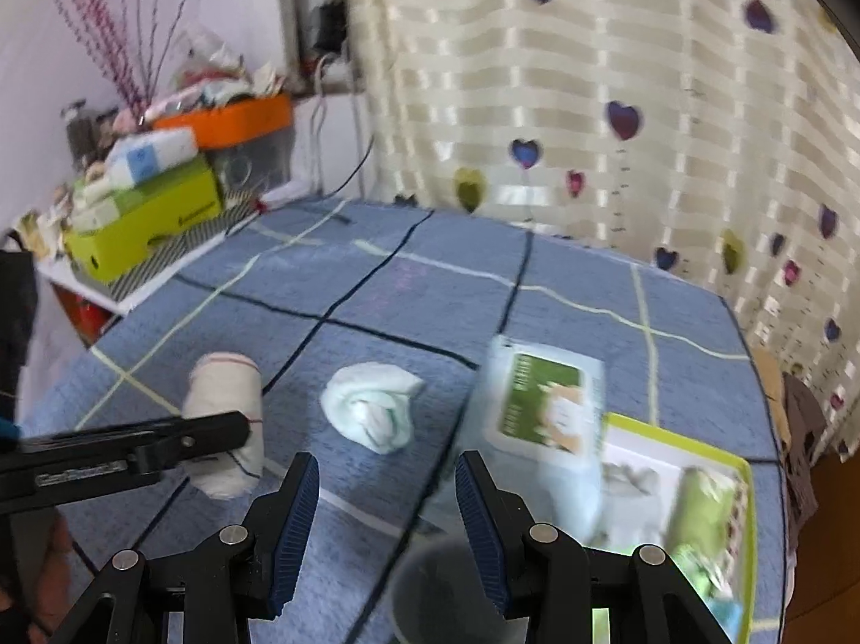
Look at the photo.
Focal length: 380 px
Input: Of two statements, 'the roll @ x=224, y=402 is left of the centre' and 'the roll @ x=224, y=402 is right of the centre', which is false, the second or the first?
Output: The second.
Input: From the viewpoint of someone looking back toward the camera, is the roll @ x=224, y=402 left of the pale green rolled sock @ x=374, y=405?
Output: No.
